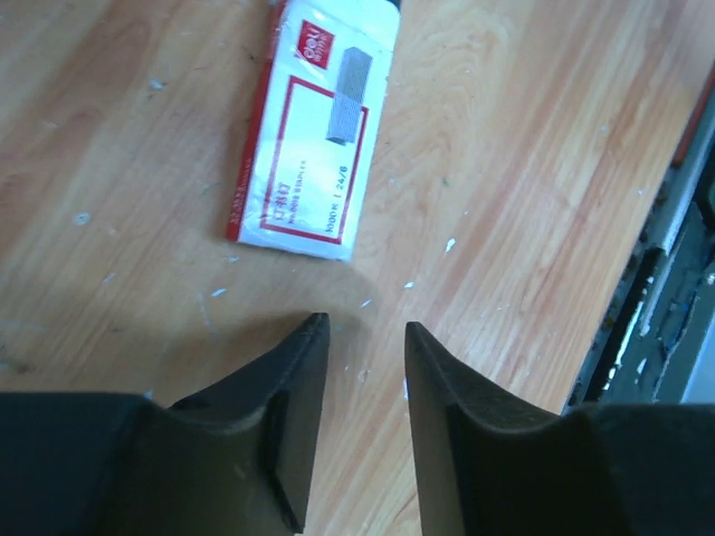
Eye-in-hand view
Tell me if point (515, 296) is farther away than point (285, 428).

Yes.

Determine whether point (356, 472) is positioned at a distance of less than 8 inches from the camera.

Yes.

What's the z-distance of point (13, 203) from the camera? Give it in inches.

I'd estimate 4.0 inches.

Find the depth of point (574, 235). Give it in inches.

9.2 inches, roughly.

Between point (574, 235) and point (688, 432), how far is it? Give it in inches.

About 8.8 inches apart.

